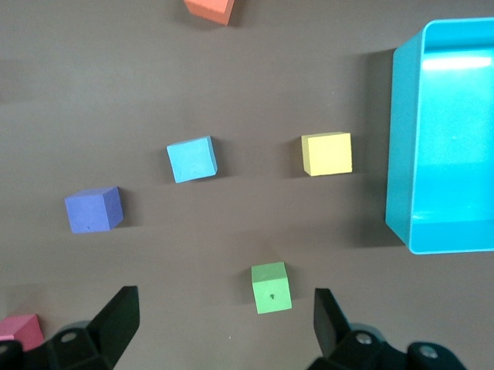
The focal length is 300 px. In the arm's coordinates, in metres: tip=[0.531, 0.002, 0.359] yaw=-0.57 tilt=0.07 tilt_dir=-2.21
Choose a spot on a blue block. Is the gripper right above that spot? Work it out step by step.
Blue block: pixel (95, 211)
Going straight down, the gripper lands at: (241, 182)
Gap right in the image ≈ -0.230 m
Gap up in the image ≈ -0.032 m
Image right, in the arm's axes = (cos(yaw), sin(yaw)) = (cos(-0.57), sin(-0.57)) = (0.842, -0.540)
Image up, in the arm's axes = (-sin(yaw), cos(yaw)) = (0.540, 0.842)
Move = gap right · image right + gap up · image up = -0.230 · (0.842, -0.540) + (-0.032) · (0.540, 0.842) = (-0.211, 0.097) m
Goal = tip + move = (0.531, 0.002) + (-0.211, 0.097) = (0.320, 0.099) m
Distance to move = √((-0.211)² + 0.097²) = 0.232 m
Lined up (within 0.02 m)? 0.232 ≥ 0.02, so no
